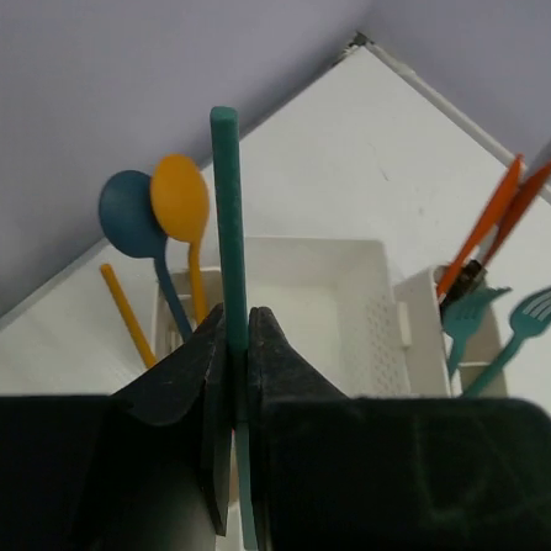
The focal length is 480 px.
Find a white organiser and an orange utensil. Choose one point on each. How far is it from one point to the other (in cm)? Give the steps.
White organiser: at (366, 328), depth ≈ 37.3 cm
Orange utensil: at (501, 199), depth ≈ 26.7 cm
Offset in the image plane ≈ 10.1 cm
Depth offset = 37.3 − 26.7 = 10.6 cm
Total distance = √(offset in the image plane² + depth offset²) = √(10.1² + 10.6²) = 14.6 cm
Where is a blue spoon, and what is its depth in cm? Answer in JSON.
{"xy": [128, 221], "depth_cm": 22.8}
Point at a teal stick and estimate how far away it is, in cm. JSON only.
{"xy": [224, 128], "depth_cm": 9.2}
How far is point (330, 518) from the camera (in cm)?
2.9
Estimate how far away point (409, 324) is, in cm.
31.5
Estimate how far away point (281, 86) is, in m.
0.53
